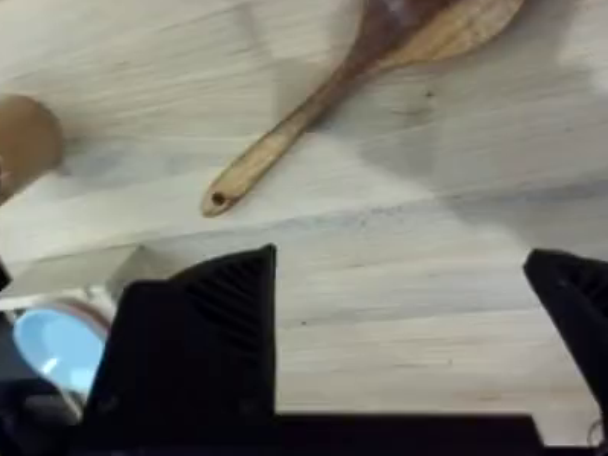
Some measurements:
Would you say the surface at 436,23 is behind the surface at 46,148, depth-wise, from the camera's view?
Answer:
No.
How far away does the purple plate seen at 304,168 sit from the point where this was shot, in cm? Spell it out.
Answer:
Purple plate not found.
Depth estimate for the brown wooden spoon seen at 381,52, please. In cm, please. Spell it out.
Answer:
Twenty-nine centimetres.
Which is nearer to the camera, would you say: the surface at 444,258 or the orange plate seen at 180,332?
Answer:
Orange plate not visible.
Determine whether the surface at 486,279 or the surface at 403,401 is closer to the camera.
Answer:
The surface at 486,279.
